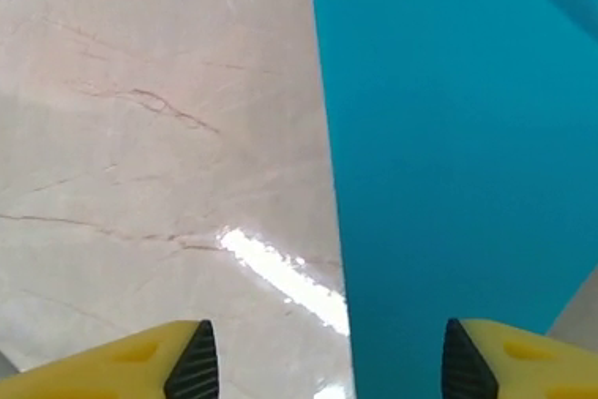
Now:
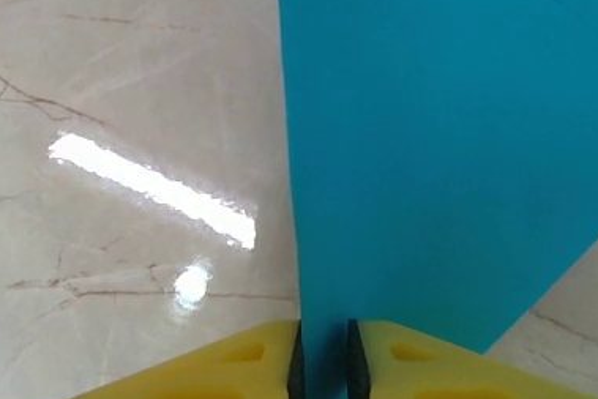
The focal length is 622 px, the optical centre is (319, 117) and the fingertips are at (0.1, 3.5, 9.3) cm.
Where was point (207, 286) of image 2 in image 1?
[265, 249]
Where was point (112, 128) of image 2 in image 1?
[222, 135]
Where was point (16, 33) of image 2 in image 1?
[176, 73]
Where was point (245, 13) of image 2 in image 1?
[310, 64]
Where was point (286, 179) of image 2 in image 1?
[330, 179]
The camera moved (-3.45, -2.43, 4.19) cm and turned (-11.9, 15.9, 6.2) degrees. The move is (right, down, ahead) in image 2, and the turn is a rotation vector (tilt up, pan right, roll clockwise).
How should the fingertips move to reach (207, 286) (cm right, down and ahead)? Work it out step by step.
Match in image 1: (265, 249)
Lens distortion: small
With the camera's turn undone = (265, 249) rotated by (11.9, -15.9, -6.2) degrees = (94, 136)
Parallax in y = 136 - 286 = -150 px
Pixels from centre = 136 - 117 = 19 px
Depth = (focal length * move down - pixels from centre * move ahead) / parallax = (622 * (-2.43) - 19 * 4.19) / (-150) = (-1511.46 - 79.61) / (-150) = -1591.07 / (-150) = 10.6 cm
Right of the camera = (x - centre x) * depth / focal length = (207 - 319) * 10.6 / 622 = -1.9 cm
Down from the camera = (y - centre y) * depth / focal length = (286 - 117) * 10.6 / 622 = 2.9 cm
Offset = (right, down, depth) - fingertips = (-1.9, 2.9, 10.6) - (0.1, 3.5, 9.3) = (-2.0, -0.6, 1.3) cm
Would the fingertips close on that exact spot? maybe
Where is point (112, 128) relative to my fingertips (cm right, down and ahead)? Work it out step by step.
Match in image 1: (222, 135)
Lens distortion: small
With the camera's turn undone = (222, 135) rotated by (11.9, -15.9, -6.2) degrees = (24, 21)
Parallax in y = 21 - 128 = -107 px
Pixels from centre = 21 - 117 = -96 px
Depth = (focal length * move down - pixels from centre * move ahead) / parallax = (622 * (-2.43) - (-96) * 4.19) / (-107) = (-1511.46 - (-402.24)) / (-107) = -1109.22 / (-107) = 10.4 cm
Right of the camera = (x - centre x) * depth / focal length = (112 - 319) * 10.4 / 622 = -3.5 cm
Down from the camera = (y - centre y) * depth / focal length = (128 - 117) * 10.4 / 622 = 0.2 cm
Offset = (right, down, depth) - fingertips = (-3.5, 0.2, 10.4) - (0.1, 3.5, 9.3) = (-3.6, -3.3, 1.1) cm
Would the fingertips close on that exact spot? no
